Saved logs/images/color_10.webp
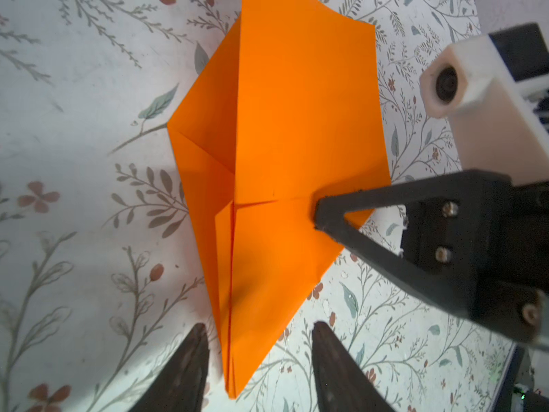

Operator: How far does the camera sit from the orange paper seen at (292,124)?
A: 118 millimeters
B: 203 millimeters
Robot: A
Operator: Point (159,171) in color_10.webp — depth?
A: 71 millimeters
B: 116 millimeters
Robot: B
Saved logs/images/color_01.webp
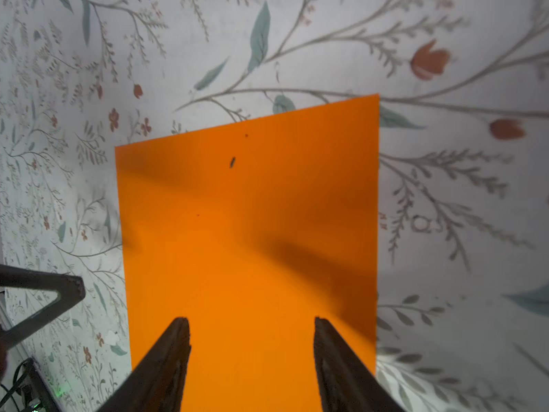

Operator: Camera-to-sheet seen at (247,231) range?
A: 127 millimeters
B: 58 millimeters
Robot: A
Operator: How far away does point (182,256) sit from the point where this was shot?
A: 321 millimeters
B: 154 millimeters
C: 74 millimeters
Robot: B
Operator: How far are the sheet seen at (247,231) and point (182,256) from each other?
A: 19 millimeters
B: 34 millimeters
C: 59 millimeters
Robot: C
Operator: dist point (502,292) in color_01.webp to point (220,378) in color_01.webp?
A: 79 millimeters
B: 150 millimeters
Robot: B
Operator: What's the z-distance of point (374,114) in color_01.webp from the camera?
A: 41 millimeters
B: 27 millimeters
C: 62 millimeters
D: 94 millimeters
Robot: D
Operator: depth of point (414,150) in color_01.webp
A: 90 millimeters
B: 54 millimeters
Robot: A
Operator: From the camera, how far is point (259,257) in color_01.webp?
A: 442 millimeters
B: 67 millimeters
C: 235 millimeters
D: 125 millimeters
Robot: D
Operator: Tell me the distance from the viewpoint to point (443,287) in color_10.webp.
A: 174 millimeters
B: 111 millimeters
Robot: B
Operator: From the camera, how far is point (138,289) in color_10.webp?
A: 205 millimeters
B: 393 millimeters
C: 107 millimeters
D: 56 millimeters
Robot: C
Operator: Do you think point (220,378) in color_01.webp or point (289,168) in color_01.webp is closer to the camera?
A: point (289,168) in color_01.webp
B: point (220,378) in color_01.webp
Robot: A
